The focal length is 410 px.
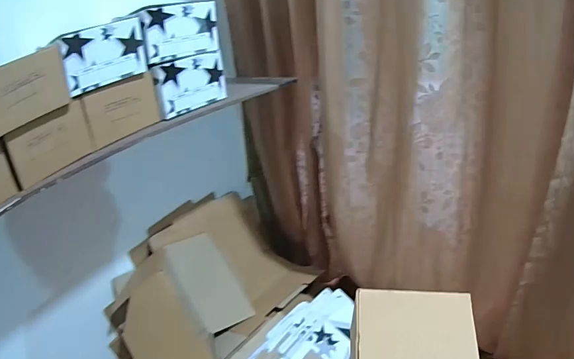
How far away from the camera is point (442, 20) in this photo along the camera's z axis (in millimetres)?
584

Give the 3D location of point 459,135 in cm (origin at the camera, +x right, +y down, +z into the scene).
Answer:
(29.4, -8.6, 66.8)

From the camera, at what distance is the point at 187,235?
3.540ft

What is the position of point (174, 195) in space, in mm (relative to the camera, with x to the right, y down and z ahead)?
(-303, 35, 1073)

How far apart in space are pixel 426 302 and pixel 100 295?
33.65 inches

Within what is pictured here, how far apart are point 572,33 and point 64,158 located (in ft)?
2.603

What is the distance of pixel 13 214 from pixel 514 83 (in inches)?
39.02

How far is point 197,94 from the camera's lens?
751 millimetres

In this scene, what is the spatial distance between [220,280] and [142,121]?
0.503 metres

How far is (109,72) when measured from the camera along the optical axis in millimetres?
613

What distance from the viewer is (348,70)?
2.503 feet

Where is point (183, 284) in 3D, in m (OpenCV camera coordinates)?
(-0.263, 0.250, 0.971)

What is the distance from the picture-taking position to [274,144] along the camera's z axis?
1.111 metres

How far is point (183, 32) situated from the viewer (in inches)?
27.52

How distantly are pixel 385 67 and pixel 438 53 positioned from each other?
0.109m

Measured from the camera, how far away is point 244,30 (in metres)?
0.979

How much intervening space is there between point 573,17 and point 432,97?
0.923 ft

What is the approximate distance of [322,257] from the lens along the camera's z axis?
4.086 feet
